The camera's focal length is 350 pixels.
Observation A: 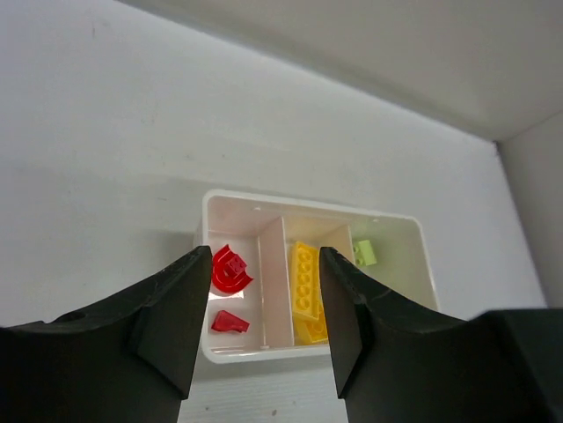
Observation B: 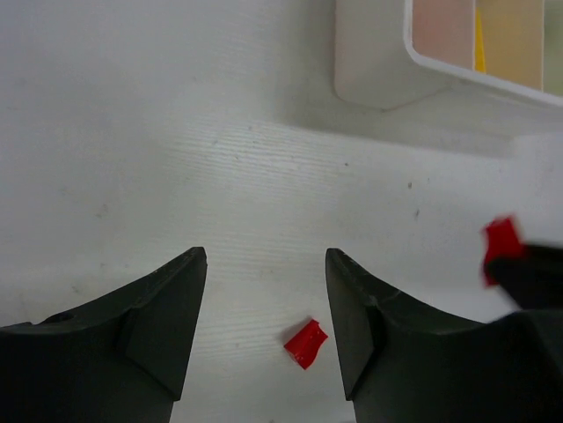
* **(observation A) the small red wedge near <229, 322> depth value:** 34.7cm
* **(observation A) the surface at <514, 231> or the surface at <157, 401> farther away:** the surface at <514, 231>
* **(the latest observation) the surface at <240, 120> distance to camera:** 24.7cm
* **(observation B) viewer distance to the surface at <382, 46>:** 20.9cm
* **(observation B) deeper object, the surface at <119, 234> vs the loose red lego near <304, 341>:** the loose red lego near <304, 341>
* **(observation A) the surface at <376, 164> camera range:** 56.3cm
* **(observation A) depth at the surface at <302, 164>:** 48.8cm
